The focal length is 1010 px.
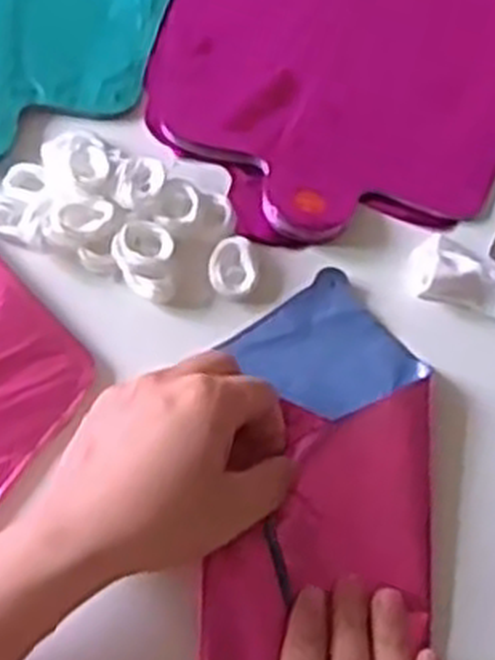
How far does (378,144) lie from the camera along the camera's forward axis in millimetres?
510

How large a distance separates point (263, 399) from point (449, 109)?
20.9 centimetres

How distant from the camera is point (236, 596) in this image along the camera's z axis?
0.42 meters

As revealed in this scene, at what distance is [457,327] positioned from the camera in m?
0.48

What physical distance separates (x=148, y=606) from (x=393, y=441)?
0.12 metres

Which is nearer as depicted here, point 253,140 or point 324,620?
point 324,620

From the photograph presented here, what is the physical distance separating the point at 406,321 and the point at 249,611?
5.95 inches

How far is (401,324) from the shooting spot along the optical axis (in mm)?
475

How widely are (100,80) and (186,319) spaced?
14.2 cm

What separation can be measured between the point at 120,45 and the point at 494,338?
24.1 centimetres

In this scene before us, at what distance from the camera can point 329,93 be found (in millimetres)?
517

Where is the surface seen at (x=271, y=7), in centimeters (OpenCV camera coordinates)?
(1.3, -17.2, 53.3)

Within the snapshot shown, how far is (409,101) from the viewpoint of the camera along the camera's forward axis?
0.52 metres

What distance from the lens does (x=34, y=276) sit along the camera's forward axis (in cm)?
46.0

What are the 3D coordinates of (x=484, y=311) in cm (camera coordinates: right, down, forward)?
(10.9, -0.9, 47.8)

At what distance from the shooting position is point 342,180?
1.637 feet

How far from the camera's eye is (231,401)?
1.271 ft

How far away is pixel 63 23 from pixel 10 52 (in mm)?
34

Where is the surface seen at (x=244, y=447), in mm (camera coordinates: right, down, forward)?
(-2, 47, 413)
